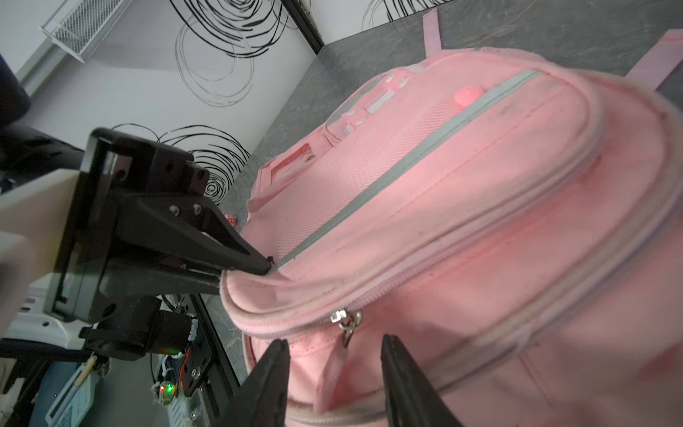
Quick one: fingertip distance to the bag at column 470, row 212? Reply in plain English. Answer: About 7.6 centimeters.
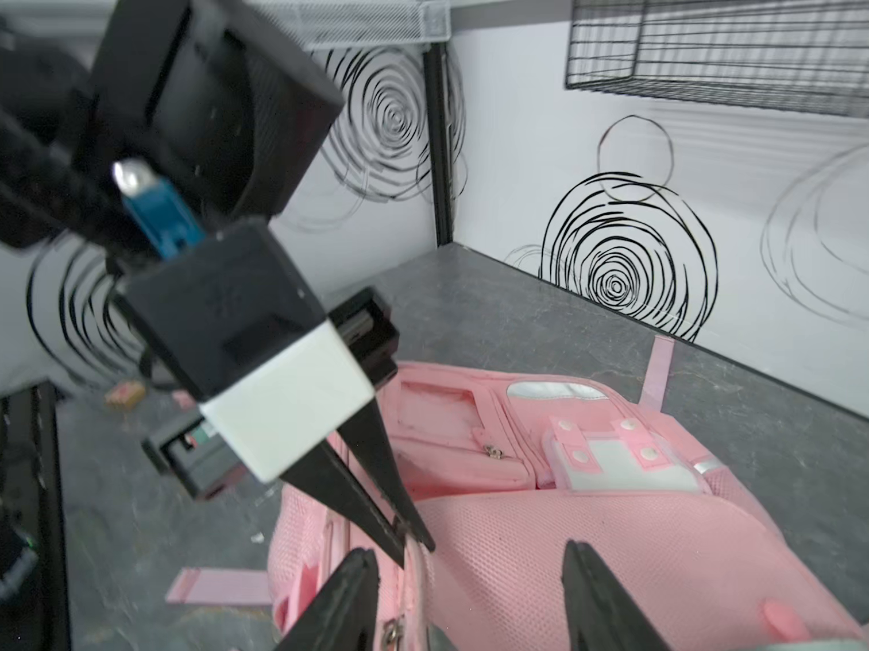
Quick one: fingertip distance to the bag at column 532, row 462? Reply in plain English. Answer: About 20.4 centimeters.
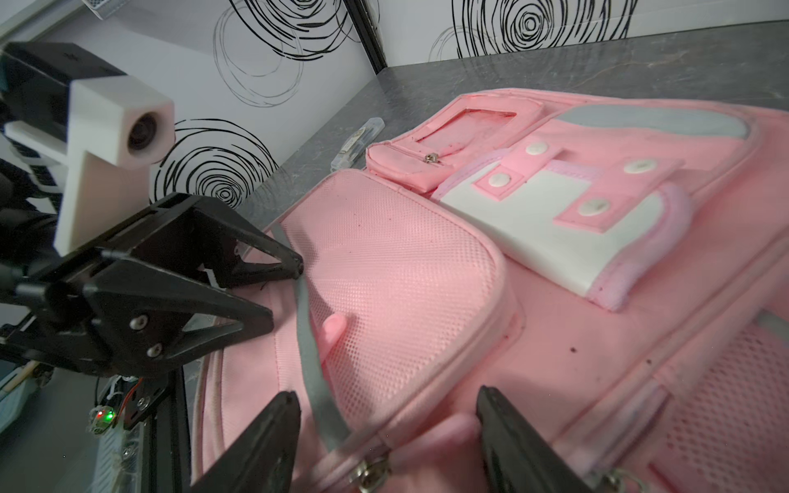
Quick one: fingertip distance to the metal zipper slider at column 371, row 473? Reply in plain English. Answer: About 2.1 centimeters.
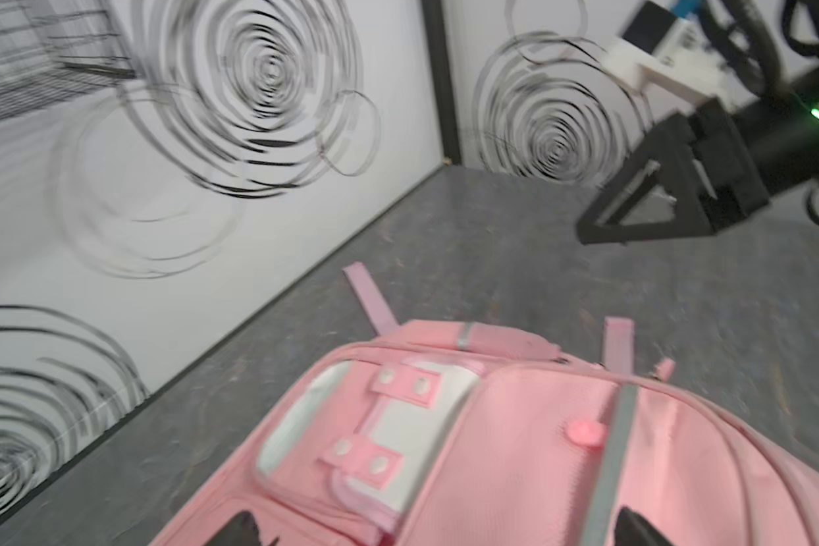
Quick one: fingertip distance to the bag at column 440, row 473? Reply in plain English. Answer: About 16.7 centimeters.
